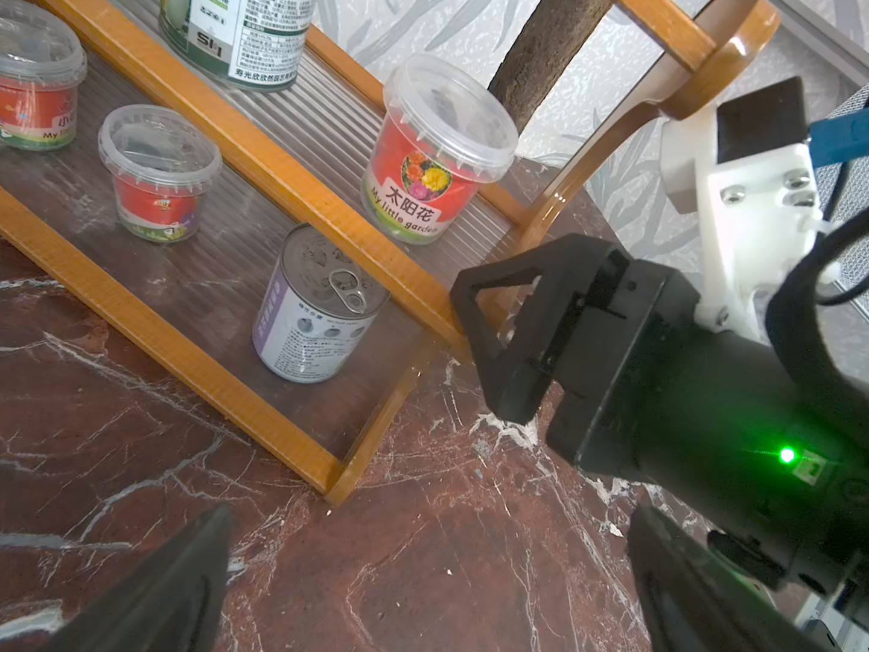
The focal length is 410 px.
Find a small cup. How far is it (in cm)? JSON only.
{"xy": [160, 159], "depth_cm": 26.8}
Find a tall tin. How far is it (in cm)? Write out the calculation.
Position in the image: (237, 8)
Edge pixels: (160, 15), (311, 15)
Size in pixels = 311 - 160 = 151 px
Actual size ~ 7.4 cm
Distance = focal length * actual size / size in pixels = 410 * 7.4 / 151 = 20.1 cm
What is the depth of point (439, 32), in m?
0.573
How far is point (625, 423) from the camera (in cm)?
13.5
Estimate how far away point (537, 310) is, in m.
0.149
